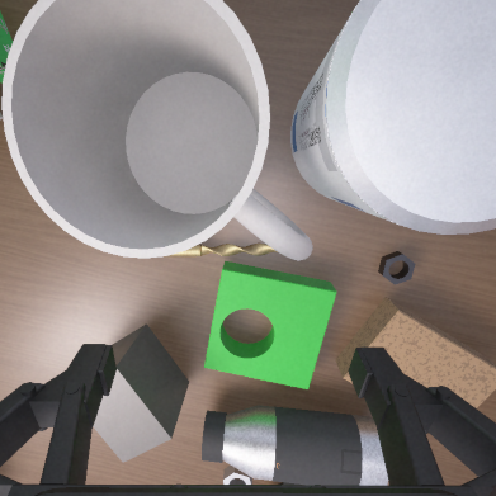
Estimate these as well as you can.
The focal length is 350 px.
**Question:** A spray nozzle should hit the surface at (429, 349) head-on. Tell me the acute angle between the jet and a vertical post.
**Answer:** 0 deg

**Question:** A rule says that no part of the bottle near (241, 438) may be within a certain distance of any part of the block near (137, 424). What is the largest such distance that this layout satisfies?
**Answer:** 17 millimetres

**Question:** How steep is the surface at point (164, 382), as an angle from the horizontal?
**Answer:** 90 deg

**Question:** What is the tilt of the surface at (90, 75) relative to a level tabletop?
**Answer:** 90 deg

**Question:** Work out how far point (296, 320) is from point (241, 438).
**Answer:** 79 millimetres

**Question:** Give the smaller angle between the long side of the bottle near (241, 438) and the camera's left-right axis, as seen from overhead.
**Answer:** 4 deg

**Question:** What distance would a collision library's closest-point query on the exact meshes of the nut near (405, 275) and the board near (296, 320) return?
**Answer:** 28 millimetres

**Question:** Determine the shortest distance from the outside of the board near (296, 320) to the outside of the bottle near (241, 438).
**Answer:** 18 millimetres

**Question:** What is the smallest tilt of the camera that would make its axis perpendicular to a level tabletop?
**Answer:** 12 deg

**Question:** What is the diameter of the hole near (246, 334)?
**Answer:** 33 millimetres

